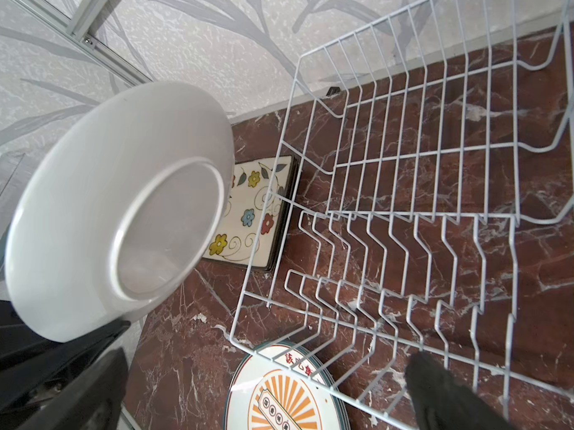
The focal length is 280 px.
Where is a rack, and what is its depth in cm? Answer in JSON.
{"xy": [413, 214], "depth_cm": 36.8}
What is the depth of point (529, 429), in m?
0.257
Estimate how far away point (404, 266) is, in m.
0.373
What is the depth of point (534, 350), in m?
0.271
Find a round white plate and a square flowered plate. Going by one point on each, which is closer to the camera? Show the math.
Round white plate: pixel (282, 415), depth ≈ 39.1 cm
Square flowered plate: pixel (229, 247), depth ≈ 56.5 cm
Comparison: 39.1 < 56.5
Closer to the camera: round white plate
